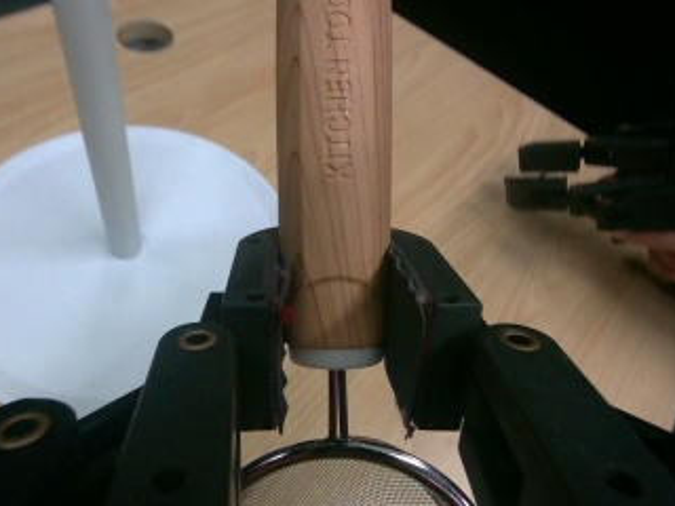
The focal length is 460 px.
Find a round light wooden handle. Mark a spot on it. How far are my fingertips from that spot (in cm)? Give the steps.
Where the fingertips would meet: at (330, 261), depth ≈ 11.2 cm
Round light wooden handle: at (334, 32), depth ≈ 9.0 cm
Forward = object depth − fingertip depth = 9.0 − 11.2 = -2.2 cm
Right of the fingertips ≈ -0.1 cm
Down from the fingertips ≈ -4.5 cm
Straight-line distance = √(forward² + right² + down²) = √((-2.2)² + (-0.1)² + (-4.5)²) = 5.0 cm
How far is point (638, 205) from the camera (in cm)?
26.4
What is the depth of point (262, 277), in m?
0.085
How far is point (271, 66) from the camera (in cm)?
41.4
